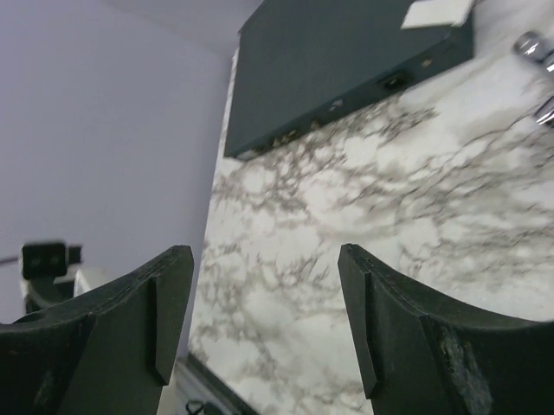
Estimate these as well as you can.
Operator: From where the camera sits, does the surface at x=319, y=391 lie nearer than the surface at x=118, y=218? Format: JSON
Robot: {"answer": true}
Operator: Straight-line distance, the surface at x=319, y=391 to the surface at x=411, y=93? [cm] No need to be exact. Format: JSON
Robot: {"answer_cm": 35}
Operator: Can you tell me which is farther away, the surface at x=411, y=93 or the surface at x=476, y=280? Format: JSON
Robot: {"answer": "surface at x=411, y=93"}
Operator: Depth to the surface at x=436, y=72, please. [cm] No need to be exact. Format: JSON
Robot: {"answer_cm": 33}
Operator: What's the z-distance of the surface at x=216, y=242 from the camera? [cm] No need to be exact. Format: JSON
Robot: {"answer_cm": 70}
